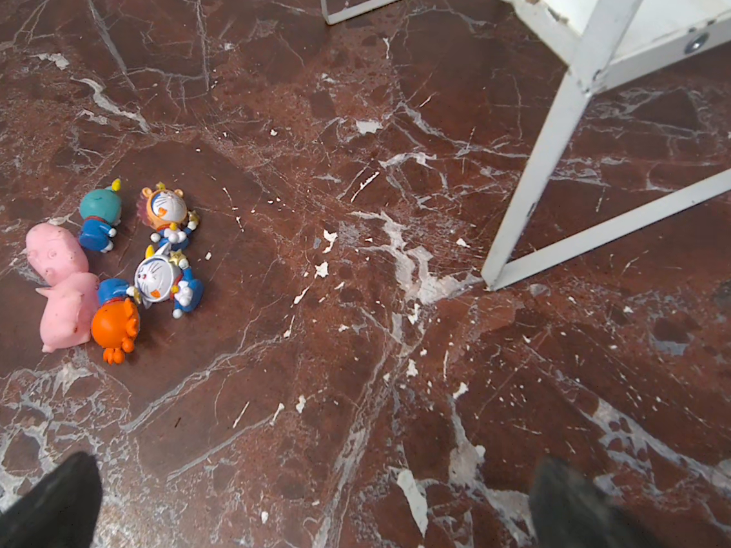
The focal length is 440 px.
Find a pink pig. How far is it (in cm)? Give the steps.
Pixel: (73, 297)
Edge pixels: (66, 276), (72, 345)
Size in the image = √((72 − 66)² + (345 − 276)²) = 69 px
True size ≈ 4.2 cm
Distance from the camera = focal length × true size ÷ size in the image = 440 × 4.2 ÷ 69 = 26.8 cm
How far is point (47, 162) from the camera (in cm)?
38.5
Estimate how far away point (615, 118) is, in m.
0.326
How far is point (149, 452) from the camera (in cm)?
25.3
